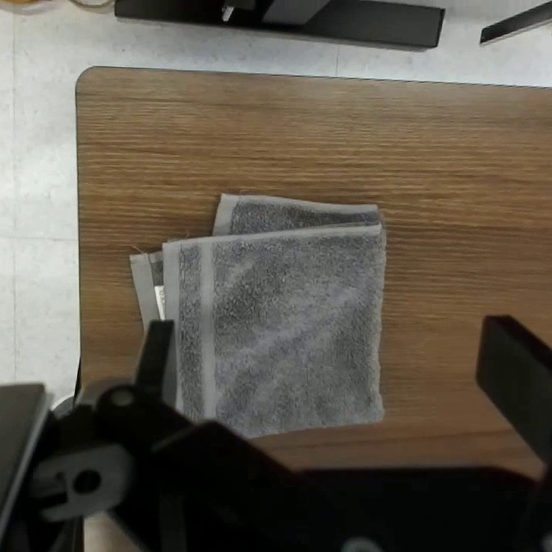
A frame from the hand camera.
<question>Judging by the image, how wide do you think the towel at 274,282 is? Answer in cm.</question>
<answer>16</answer>
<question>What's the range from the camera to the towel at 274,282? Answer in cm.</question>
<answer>41</answer>
